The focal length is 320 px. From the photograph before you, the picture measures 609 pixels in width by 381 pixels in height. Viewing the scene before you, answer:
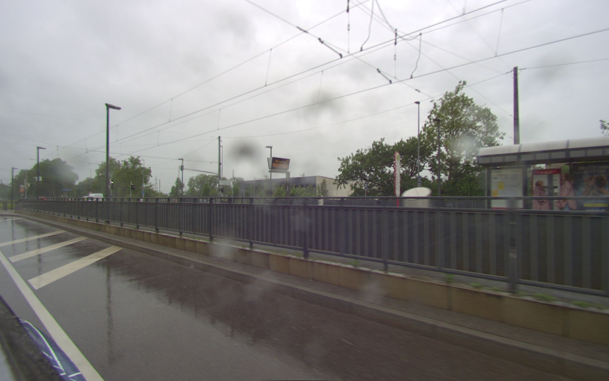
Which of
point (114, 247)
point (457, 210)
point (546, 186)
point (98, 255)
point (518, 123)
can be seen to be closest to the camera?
point (114, 247)

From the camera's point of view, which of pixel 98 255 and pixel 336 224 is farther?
pixel 98 255

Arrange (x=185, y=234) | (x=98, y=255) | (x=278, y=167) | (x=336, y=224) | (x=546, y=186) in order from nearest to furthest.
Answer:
(x=336, y=224) < (x=185, y=234) < (x=546, y=186) < (x=98, y=255) < (x=278, y=167)

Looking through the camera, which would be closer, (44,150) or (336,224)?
(336,224)

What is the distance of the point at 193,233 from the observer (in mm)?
7453

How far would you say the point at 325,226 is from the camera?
15.9ft

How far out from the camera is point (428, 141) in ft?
98.7

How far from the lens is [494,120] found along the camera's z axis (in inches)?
1056

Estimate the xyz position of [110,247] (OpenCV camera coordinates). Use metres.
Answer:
(-5.64, 1.68, 9.43)

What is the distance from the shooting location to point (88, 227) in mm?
12923

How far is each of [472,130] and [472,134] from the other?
34 cm

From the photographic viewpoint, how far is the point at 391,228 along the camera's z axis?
4.11 meters

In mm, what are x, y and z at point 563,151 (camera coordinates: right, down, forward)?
(8934, -1231, 10728)

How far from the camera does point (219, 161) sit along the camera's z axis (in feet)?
180

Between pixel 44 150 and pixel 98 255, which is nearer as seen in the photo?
pixel 98 255

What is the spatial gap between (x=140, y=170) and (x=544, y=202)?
83636 millimetres

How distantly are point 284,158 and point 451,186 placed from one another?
15826 millimetres

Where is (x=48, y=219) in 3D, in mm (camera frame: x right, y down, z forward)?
(-14873, 1714, 18730)

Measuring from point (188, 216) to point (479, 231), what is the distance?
6324mm

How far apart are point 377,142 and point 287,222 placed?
31.3m

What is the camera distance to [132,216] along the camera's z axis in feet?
33.3

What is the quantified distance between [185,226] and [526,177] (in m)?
13.1

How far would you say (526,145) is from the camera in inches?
457
